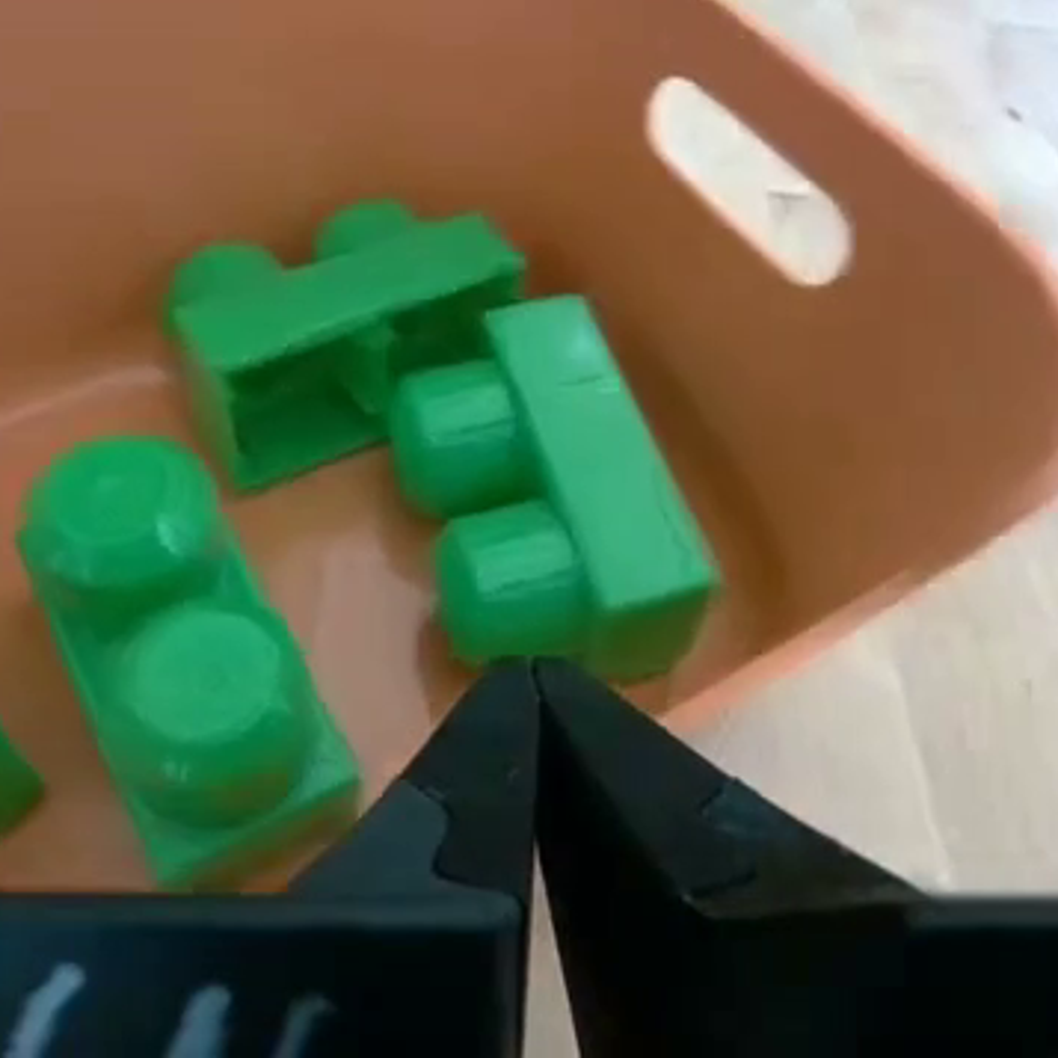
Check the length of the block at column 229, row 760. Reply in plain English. It comes to about 0.064 m.
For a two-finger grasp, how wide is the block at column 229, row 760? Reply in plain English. Around 0.029 m, I'd say.
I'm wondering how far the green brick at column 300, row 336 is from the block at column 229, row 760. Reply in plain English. The distance is about 0.076 m.
